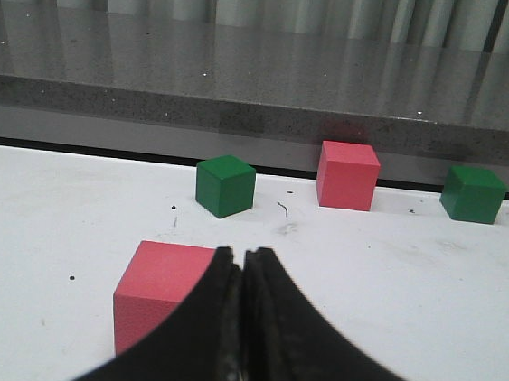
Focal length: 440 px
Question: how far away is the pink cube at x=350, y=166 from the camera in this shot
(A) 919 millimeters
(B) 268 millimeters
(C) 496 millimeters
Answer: C

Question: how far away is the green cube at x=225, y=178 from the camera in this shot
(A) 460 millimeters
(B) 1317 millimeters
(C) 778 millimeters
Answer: A

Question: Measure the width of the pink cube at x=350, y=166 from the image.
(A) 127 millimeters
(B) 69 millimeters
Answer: B

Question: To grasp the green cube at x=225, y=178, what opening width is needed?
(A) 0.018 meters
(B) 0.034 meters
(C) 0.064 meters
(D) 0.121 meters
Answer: C

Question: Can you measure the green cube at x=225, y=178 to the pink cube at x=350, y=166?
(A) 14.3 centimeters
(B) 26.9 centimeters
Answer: A

